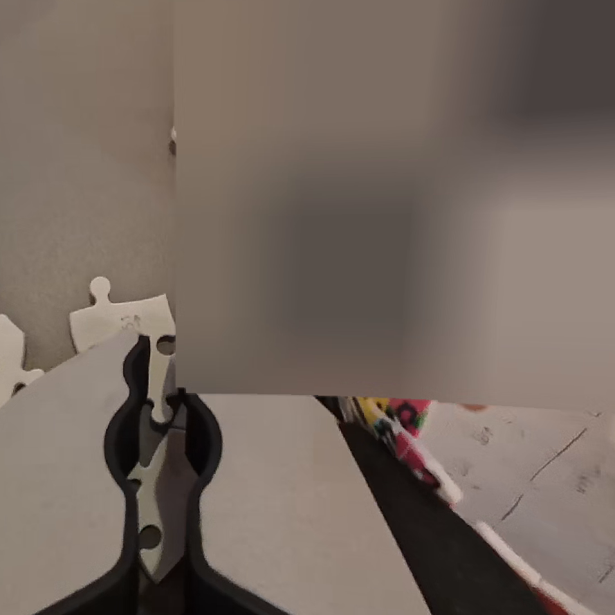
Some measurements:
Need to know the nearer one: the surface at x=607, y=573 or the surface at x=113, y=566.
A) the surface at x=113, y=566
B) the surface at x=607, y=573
A
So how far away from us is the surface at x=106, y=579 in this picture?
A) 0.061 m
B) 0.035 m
A
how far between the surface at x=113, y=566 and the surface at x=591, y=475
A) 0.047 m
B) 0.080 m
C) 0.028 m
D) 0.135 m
D
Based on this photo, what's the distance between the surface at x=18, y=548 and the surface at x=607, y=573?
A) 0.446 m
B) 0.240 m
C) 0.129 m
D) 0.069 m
C
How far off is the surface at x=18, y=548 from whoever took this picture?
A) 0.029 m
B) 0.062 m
B
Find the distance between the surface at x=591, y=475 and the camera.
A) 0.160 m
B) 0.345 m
A
